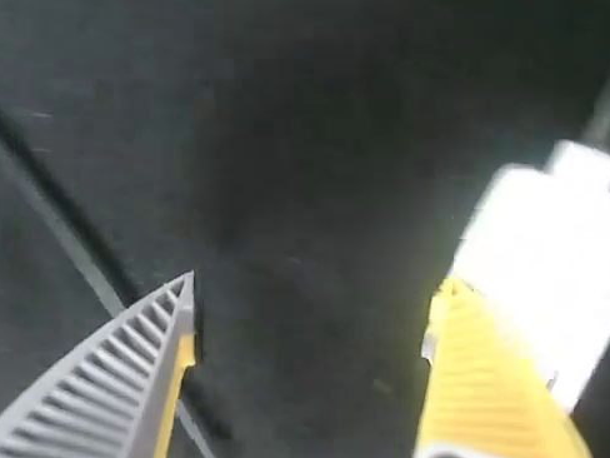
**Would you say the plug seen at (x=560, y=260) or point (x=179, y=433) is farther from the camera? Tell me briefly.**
It's point (x=179, y=433).

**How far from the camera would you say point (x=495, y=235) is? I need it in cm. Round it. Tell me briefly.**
About 12 centimeters from the camera.

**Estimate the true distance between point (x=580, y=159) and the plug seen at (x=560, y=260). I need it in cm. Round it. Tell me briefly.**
They're about 2 centimeters apart.

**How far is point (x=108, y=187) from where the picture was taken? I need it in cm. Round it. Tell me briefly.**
Roughly 13 centimeters from the viewpoint.

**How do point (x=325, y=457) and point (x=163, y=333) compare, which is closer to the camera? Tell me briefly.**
Closer: point (x=163, y=333)

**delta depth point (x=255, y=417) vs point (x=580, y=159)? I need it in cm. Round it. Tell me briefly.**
Looks like 3 centimeters.

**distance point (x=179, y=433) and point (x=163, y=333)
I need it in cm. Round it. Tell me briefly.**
About 6 centimeters apart.

